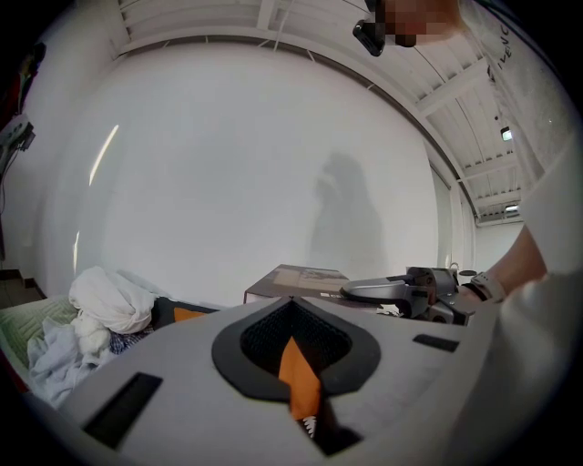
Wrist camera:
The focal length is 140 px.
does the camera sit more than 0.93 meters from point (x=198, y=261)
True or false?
false
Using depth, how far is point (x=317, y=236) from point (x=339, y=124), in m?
0.738 meters
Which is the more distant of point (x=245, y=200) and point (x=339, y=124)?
point (x=339, y=124)
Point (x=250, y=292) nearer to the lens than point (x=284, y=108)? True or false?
true
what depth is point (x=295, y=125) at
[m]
0.629 meters
